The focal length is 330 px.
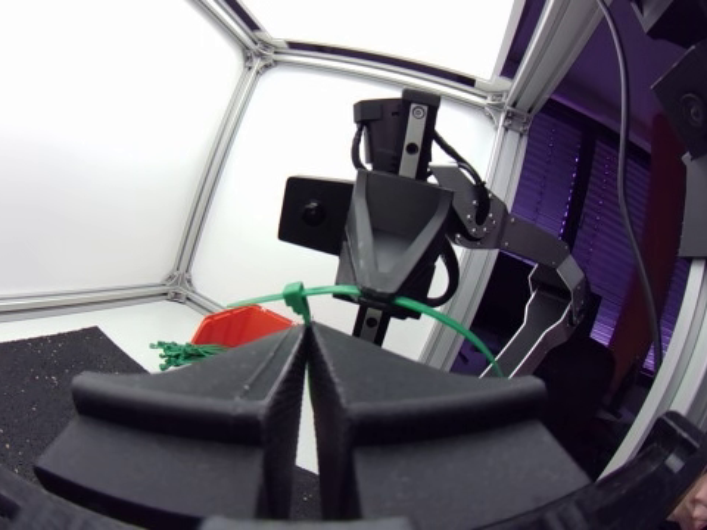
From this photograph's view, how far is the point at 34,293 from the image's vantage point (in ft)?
1.420

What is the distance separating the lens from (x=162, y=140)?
0.659 meters

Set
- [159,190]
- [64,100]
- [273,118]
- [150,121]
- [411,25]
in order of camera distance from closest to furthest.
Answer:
[64,100]
[411,25]
[150,121]
[159,190]
[273,118]

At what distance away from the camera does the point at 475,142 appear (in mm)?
739

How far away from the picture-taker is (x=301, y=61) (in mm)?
786

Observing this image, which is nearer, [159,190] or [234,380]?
[234,380]

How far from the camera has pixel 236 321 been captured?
2.193 feet

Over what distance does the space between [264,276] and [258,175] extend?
0.883ft

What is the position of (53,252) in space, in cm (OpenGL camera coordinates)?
(-59.4, 1.2, -47.0)

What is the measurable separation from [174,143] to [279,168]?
0.283 meters

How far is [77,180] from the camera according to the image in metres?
0.475

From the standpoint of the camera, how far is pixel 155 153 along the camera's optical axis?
0.655 m

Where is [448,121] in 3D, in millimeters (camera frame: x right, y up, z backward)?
(244, 346, -748)

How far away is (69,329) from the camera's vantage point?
1.525 feet

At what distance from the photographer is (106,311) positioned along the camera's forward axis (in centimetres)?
60.6

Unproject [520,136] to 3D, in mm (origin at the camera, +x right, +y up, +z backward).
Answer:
(407, 292, -682)

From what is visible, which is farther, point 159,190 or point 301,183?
point 159,190

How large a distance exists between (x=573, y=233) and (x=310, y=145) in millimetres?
2237

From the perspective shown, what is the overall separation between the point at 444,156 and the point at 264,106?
1.666ft

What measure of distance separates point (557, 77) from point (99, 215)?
97.1 cm

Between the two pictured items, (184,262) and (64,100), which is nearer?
(64,100)

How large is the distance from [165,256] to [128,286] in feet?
0.484

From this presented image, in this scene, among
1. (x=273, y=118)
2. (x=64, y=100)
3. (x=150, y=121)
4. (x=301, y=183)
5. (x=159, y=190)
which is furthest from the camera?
(x=273, y=118)
